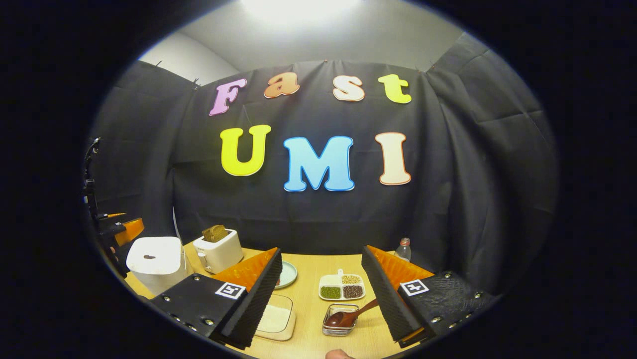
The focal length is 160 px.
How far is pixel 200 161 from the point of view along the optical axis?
2.550 feet

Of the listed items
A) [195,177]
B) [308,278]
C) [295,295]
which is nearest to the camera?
[295,295]

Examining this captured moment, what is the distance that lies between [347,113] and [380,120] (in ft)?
0.614

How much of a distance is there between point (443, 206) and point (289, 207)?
0.798 m

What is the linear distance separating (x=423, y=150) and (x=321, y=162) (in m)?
0.567

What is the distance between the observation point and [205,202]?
2.580 ft

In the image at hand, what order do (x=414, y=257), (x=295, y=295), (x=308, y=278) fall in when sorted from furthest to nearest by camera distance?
(x=414, y=257), (x=308, y=278), (x=295, y=295)

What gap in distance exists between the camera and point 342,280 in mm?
474

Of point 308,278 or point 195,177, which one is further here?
point 195,177

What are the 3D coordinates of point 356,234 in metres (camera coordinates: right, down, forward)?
(0.184, 0.298, 0.746)

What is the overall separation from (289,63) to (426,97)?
0.999 meters

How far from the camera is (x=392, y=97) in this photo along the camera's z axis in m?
0.771

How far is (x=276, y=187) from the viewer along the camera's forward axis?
2.603ft

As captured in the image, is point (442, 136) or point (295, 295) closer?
point (295, 295)

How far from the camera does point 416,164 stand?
2.391ft

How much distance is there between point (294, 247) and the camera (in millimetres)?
773

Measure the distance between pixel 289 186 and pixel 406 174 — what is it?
23.76 inches

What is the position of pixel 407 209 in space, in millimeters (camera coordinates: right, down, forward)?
(451, 161, 724)

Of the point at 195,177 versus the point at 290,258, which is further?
the point at 195,177

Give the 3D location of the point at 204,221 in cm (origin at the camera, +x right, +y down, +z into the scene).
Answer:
(-71.8, 27.6, 77.7)

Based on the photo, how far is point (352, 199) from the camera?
0.759m

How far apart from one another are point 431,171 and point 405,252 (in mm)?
527

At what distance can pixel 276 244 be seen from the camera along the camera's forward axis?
782mm
